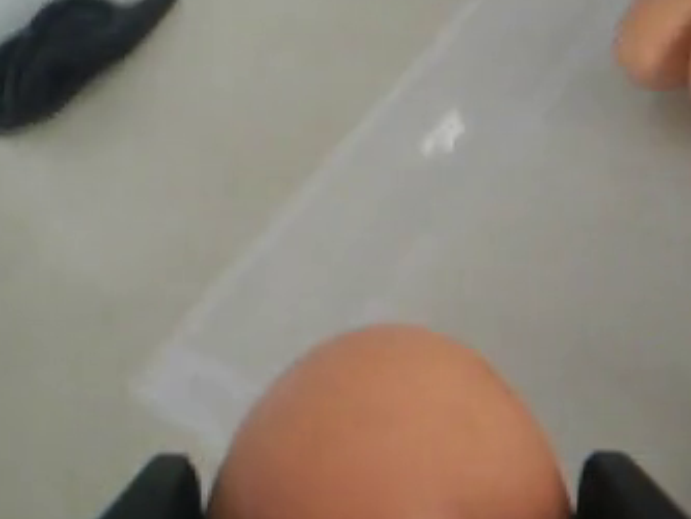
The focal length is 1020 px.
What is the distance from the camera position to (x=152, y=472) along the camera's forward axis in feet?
0.371

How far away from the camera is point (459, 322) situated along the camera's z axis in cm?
40.1

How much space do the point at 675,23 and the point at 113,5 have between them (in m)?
0.642

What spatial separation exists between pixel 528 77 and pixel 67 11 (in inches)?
21.96

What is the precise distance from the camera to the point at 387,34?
0.628 metres

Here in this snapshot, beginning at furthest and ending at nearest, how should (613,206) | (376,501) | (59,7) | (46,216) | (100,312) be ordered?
(59,7) > (46,216) > (100,312) > (613,206) > (376,501)

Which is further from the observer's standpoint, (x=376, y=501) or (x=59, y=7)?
(x=59, y=7)

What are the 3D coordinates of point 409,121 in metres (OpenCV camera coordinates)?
(0.029, -0.062, 0.457)

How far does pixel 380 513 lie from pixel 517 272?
12.36 inches

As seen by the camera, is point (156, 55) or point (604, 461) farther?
point (156, 55)

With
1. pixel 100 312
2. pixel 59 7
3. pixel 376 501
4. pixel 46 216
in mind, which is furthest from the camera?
pixel 59 7

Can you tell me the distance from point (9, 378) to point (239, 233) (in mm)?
157

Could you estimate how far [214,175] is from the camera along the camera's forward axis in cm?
62.2

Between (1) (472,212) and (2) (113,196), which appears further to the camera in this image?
(2) (113,196)

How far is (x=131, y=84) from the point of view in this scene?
32.53 inches

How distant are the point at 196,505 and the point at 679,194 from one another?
310 millimetres

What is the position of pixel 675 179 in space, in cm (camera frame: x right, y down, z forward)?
(12.7, -3.1, 39.0)

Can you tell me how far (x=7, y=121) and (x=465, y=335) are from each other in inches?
24.78

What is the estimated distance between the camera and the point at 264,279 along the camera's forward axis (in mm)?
430

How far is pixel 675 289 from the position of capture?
1.150ft

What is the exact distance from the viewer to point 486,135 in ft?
1.567

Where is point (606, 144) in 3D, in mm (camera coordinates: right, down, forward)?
(111, -49, 431)

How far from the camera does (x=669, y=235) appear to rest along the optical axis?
371mm
